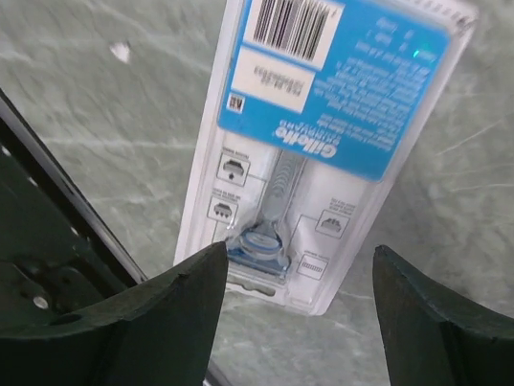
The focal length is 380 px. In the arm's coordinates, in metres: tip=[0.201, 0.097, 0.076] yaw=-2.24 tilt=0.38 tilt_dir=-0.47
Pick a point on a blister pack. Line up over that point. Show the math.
Blister pack: pixel (332, 70)
Going straight down, the gripper lands at: (311, 181)
Error right in the picture ~ 0.011 m
Error up in the picture ~ 0.062 m
Picture right, in the arm's axes = (cos(yaw), sin(yaw)) = (cos(-2.24), sin(-2.24)) = (-0.620, -0.784)
Picture up, in the arm's axes = (-sin(yaw), cos(yaw)) = (0.784, -0.620)
Move = error right * picture right + error up * picture up = 0.011 * (-0.620, -0.784) + 0.062 * (0.784, -0.620) = (0.042, -0.047) m
Goal = tip + move = (0.201, 0.097) + (0.042, -0.047) = (0.243, 0.050) m
Length of the move = sqrt(0.042**2 + (-0.047)**2) = 0.063 m
Lined up to begin with (within 0.02 m)? 0.063 >= 0.02, so no
